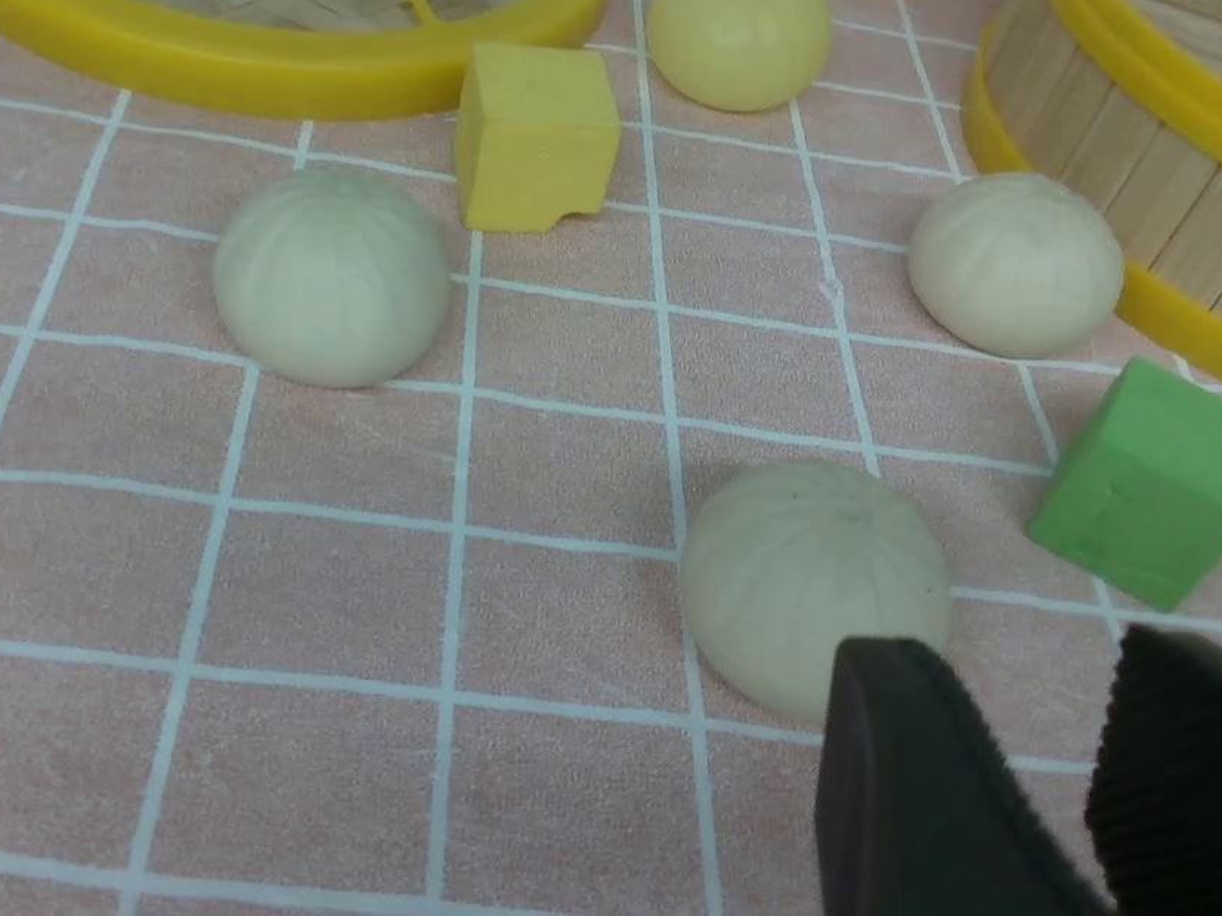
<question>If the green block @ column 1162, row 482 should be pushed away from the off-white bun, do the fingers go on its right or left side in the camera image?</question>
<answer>left</answer>
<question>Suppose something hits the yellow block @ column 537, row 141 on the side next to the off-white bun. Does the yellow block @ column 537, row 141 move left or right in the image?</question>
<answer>left</answer>
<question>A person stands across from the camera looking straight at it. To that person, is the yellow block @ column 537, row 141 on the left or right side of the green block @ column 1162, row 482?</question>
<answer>right</answer>
